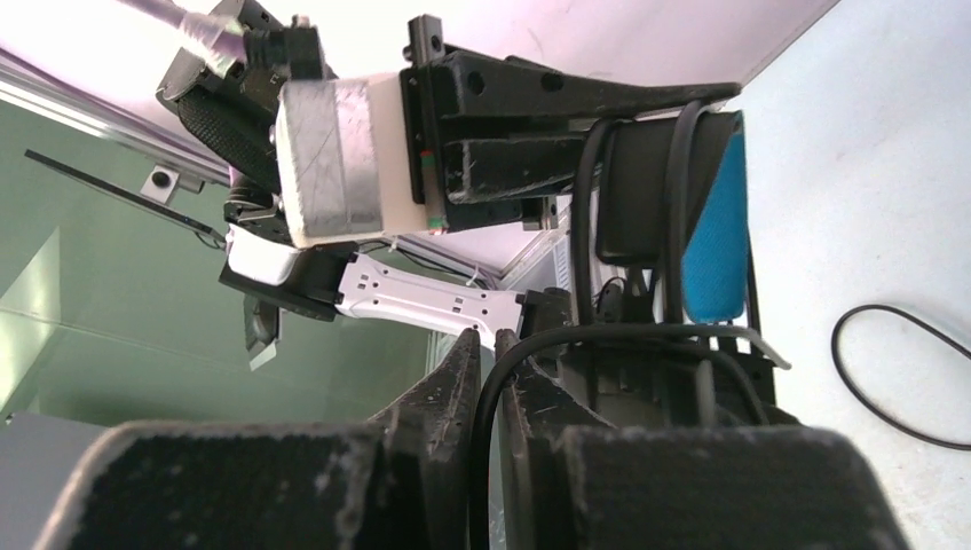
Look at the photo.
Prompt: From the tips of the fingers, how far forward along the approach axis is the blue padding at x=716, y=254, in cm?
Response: 8.3 cm

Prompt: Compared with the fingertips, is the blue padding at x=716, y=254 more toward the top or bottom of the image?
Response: top

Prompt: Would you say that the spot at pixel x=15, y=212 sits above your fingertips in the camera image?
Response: yes

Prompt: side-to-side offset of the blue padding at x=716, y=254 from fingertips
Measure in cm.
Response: right 11.4 cm

